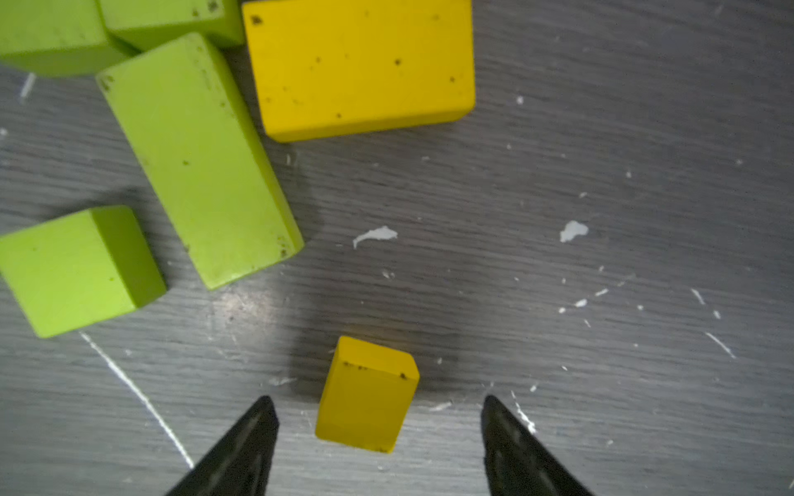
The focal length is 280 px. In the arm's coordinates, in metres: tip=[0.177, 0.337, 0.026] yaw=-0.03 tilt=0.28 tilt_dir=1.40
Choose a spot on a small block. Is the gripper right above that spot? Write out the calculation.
Small block: at (367, 394)
Where the gripper would land: (386, 406)
Gap right in the picture ≈ -0.007 m
Gap up in the picture ≈ 0.005 m
Picture right, in the arm's axes = (cos(yaw), sin(yaw)) = (cos(-0.03), sin(-0.03)) = (1.000, -0.030)
Picture up, in the arm's axes = (-sin(yaw), cos(yaw)) = (0.030, 1.000)
Move = gap right × picture right + gap up × picture up = -0.007 × (1.000, -0.030) + 0.005 × (0.030, 1.000) = (-0.007, 0.005) m
New position = tip + move = (0.177, 0.337) + (-0.007, 0.005) = (0.170, 0.342) m
Length of the move = √((-0.007)² + 0.005²) = 0.009 m
Lined up (within 0.02 m)? 0.009 < 0.02, so yes
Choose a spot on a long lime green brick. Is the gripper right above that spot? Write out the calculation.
Long lime green brick: at (198, 158)
Where the gripper would land: (386, 406)
Gap right in the picture ≈ -0.054 m
Gap up in the picture ≈ 0.076 m
Picture right, in the arm's axes = (cos(yaw), sin(yaw)) = (cos(-0.03), sin(-0.03)) = (1.000, -0.030)
Picture up, in the arm's axes = (-sin(yaw), cos(yaw)) = (0.030, 1.000)
Move = gap right × picture right + gap up × picture up = -0.054 × (1.000, -0.030) + 0.076 × (0.030, 1.000) = (-0.052, 0.078) m
New position = tip + move = (0.177, 0.337) + (-0.052, 0.078) = (0.125, 0.415) m
Length of the move = √((-0.052)² + 0.078²) = 0.094 m
Lined up (within 0.02 m)? 0.094 ≥ 0.02, so no
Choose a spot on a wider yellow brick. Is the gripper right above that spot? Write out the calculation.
Wider yellow brick: at (360, 69)
Where the gripper would land: (386, 406)
Gap right in the picture ≈ -0.009 m
Gap up in the picture ≈ 0.099 m
Picture right, in the arm's axes = (cos(yaw), sin(yaw)) = (cos(-0.03), sin(-0.03)) = (1.000, -0.030)
Picture up, in the arm's axes = (-sin(yaw), cos(yaw)) = (0.030, 1.000)
Move = gap right × picture right + gap up × picture up = -0.009 × (1.000, -0.030) + 0.099 × (0.030, 1.000) = (-0.006, 0.099) m
New position = tip + move = (0.177, 0.337) + (-0.006, 0.099) = (0.171, 0.436) m
Length of the move = √((-0.006)² + 0.099²) = 0.099 m
Lined up (within 0.02 m)? 0.099 ≥ 0.02, so no
